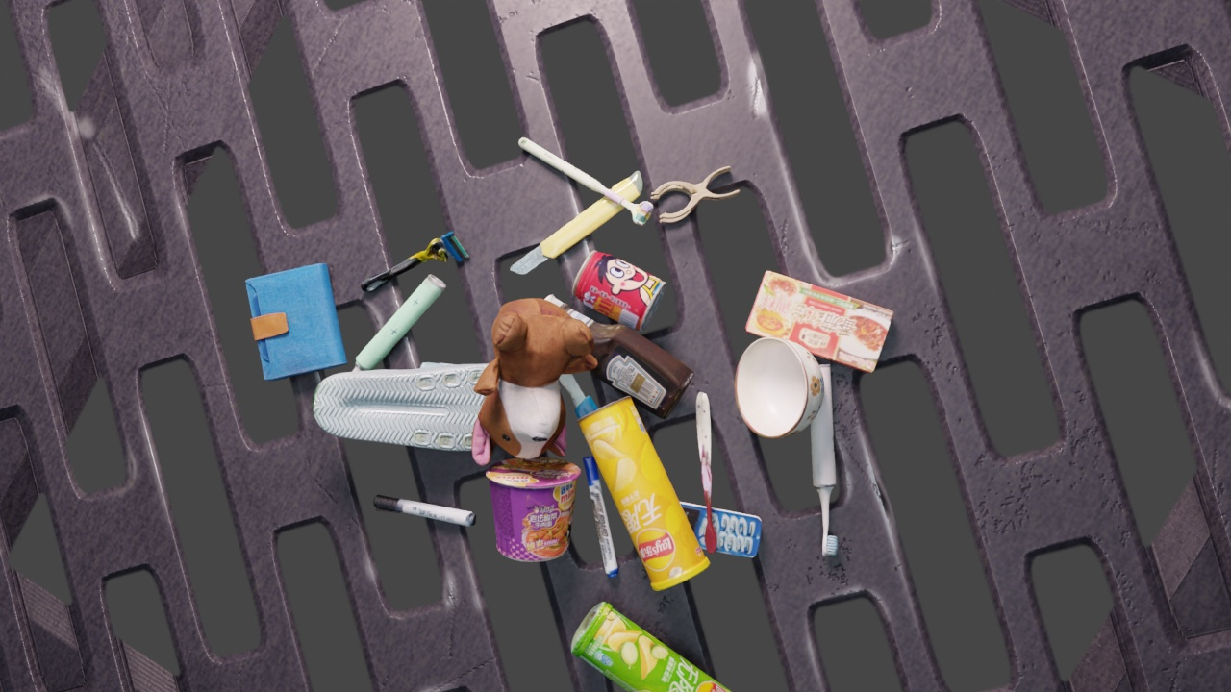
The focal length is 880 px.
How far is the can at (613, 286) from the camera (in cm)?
103.0
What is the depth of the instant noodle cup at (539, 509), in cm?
102.8
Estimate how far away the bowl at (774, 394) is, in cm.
99.6
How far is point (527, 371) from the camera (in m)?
0.92
